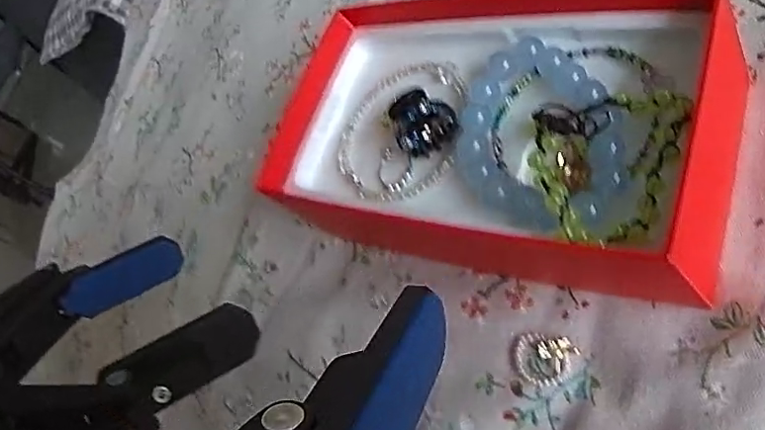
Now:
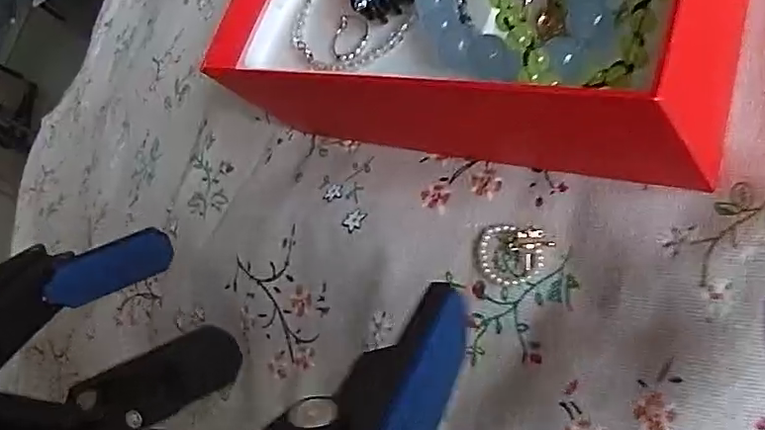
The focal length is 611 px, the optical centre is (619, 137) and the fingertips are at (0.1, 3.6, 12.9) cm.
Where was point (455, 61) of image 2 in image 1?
[495, 204]
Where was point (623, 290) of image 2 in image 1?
[638, 389]
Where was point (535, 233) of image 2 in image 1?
[562, 341]
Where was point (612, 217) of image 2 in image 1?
[627, 330]
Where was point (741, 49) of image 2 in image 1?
[734, 187]
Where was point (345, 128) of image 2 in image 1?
[389, 243]
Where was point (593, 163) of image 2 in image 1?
[611, 286]
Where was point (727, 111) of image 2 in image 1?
[722, 242]
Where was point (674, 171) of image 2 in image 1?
[678, 294]
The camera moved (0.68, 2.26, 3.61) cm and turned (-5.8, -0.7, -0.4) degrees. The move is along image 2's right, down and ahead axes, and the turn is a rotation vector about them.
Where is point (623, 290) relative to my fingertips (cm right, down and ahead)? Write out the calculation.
Match in image 1: (638, 389)
Lens distortion: too large to triangulate
Depth ≈ 15.7 cm
Right of the camera = (x - centre x) * depth / focal length = (623 - 619) * 15.7 / 611 = 0.1 cm
Down from the camera = (y - centre y) * depth / focal length = (290 - 137) * 15.7 / 611 = 3.9 cm
From the fingertips = (right, down, depth) - fingertips = (0.1, 3.9, 15.7) - (0.1, 3.6, 12.9) = (0.0, 0.3, 2.8) cm
Between the fingers? no
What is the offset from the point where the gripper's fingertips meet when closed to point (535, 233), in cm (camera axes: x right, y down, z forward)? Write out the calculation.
Match in image 1: (562, 341)
Lens distortion: too large to triangulate
Depth ≈ 17.5 cm
Right of the camera = (x - centre x) * depth / focal length = (535 - 619) * 17.5 / 611 = -2.4 cm
Down from the camera = (y - centre y) * depth / focal length = (233 - 137) * 17.5 / 611 = 2.7 cm
From the fingertips = (right, down, depth) - fingertips = (-2.4, 2.7, 17.5) - (0.1, 3.6, 12.9) = (-2.5, -0.9, 4.6) cm
Between the fingers? no
